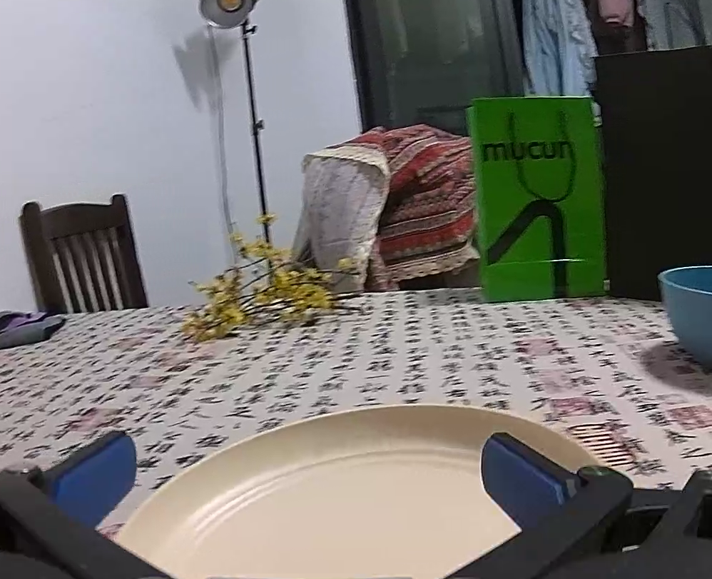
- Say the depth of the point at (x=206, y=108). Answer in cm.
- approximately 208.8 centimeters
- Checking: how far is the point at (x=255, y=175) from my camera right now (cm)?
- approximately 201.4 centimeters
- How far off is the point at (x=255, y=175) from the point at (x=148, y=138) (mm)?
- approximately 493 millimeters
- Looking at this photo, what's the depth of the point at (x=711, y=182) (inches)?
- approximately 22.0 inches
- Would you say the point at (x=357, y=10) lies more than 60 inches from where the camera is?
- yes
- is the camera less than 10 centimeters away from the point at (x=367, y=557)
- no
